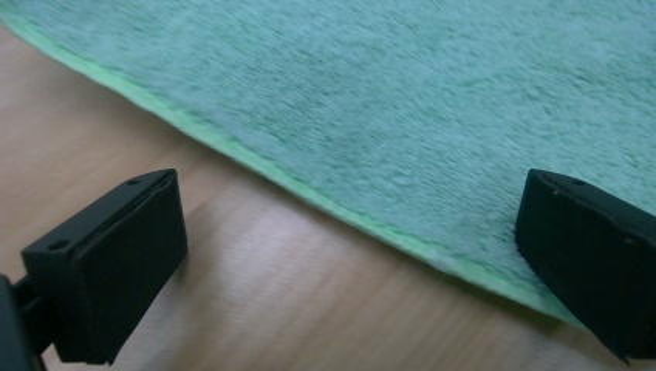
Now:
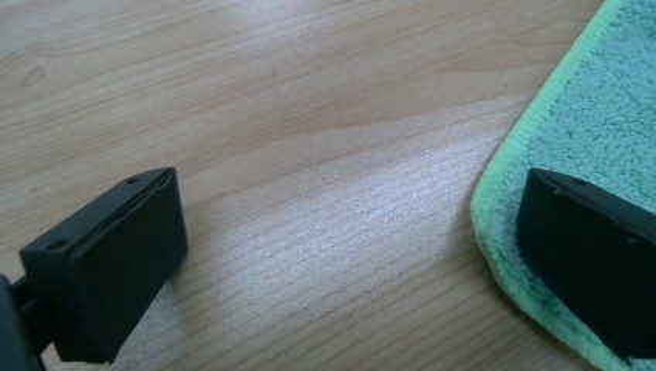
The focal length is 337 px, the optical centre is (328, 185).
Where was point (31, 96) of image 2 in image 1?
out of view
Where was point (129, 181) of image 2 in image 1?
on the gripper
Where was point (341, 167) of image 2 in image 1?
out of view
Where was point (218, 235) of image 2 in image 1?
moved
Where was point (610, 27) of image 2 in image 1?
out of view
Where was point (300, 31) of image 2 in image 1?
out of view
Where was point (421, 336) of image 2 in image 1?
out of view
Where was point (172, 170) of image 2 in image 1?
on the gripper
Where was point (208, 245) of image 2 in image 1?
moved
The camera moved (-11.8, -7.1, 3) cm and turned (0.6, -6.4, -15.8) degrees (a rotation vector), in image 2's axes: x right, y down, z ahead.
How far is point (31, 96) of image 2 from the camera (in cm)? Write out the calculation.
In image 1: out of view, so can't triangulate
Estimated depth ≈ 11.4 cm
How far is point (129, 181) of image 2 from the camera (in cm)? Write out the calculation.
In image 1: it moves with the camera, so can't triangulate
Estimated depth ≈ 7.5 cm
